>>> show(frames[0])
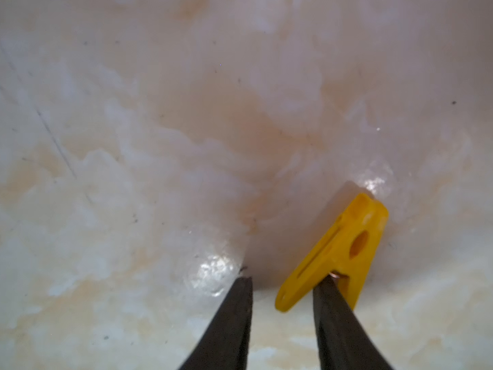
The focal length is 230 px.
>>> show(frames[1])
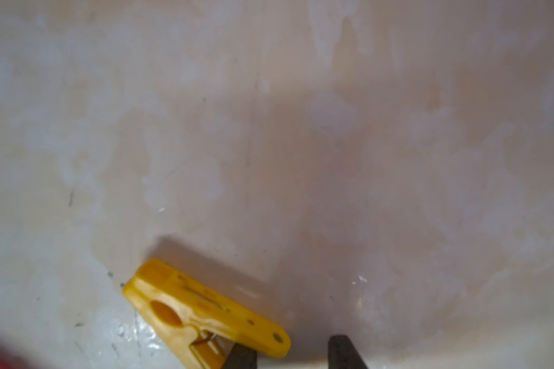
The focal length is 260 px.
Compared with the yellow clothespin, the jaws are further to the right in the image.
